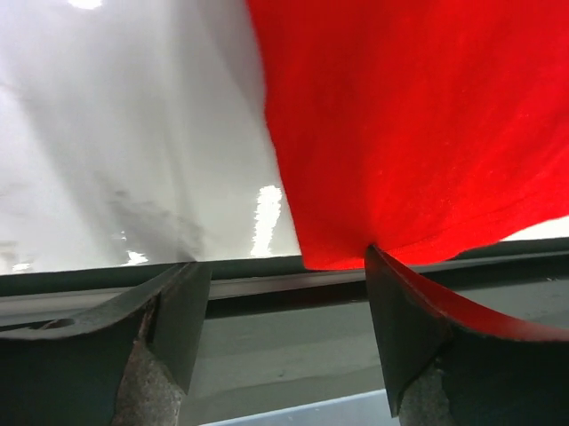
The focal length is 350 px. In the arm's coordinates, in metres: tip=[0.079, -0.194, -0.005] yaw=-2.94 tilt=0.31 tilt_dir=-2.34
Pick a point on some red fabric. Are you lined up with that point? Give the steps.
Red fabric: at (418, 122)
Spot straight below the gripper: (285, 257)
Error right in the picture: about 0.039 m
Error up in the picture: about 0.065 m
Picture right, in the arm's axes = (cos(yaw), sin(yaw)) = (cos(-2.94), sin(-2.94)) = (-0.980, -0.200)
Picture up, in the arm's axes = (-sin(yaw), cos(yaw)) = (0.200, -0.980)
Move = error right * picture right + error up * picture up = 0.039 * (-0.980, -0.200) + 0.065 * (0.200, -0.980) = (-0.025, -0.072) m
Goal = tip + move = (0.079, -0.194) + (-0.025, -0.072) = (0.054, -0.266) m
Length of the move = sqrt((-0.025)^2 + (-0.072)^2) = 0.076 m
Lined up (within 0.02 m)? 0.076 >= 0.02, so no
